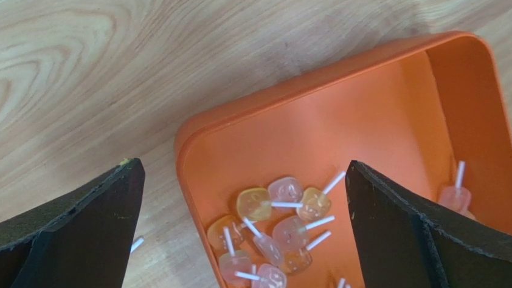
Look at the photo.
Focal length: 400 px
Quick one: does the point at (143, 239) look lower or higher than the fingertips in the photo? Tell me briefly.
In the photo, the point at (143, 239) appears lower than the fingertips.
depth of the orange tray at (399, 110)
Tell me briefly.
About 27.2 cm from the camera.
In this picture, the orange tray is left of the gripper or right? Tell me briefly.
Hmm, right.
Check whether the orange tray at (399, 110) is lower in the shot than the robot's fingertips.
No.
